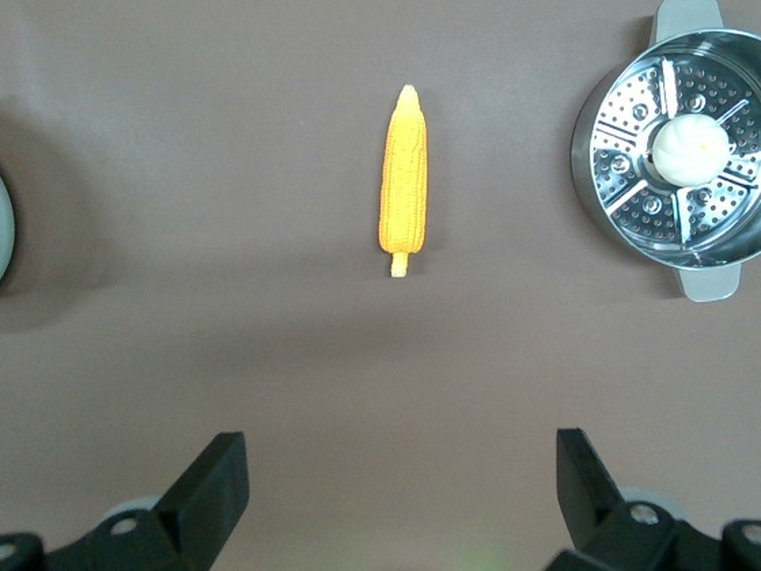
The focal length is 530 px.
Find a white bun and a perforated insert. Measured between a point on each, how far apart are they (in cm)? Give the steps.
White bun: pixel (688, 147), depth ~ 54.7 cm
Perforated insert: pixel (742, 136), depth ~ 58.0 cm
Gap across the image ~ 7.9 cm
Depth gap = 58.0 - 54.7 = 3.3 cm
Distance = sqrt(gap across the image**2 + depth gap**2) = sqrt(7.9**2 + 3.3**2) = 8.6 cm
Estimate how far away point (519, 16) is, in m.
0.569
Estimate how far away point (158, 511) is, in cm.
11.3
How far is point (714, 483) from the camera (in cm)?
64.7
